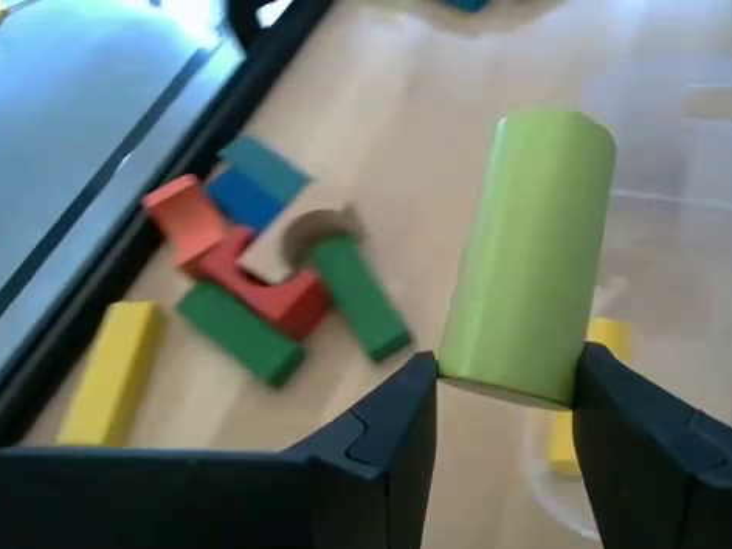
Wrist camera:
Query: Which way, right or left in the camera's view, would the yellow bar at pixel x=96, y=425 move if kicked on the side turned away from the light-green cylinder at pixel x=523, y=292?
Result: right
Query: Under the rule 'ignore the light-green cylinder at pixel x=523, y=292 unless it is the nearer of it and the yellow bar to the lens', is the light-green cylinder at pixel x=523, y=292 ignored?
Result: no
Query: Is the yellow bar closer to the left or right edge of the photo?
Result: left
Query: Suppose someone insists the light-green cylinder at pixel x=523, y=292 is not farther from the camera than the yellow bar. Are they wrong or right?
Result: right
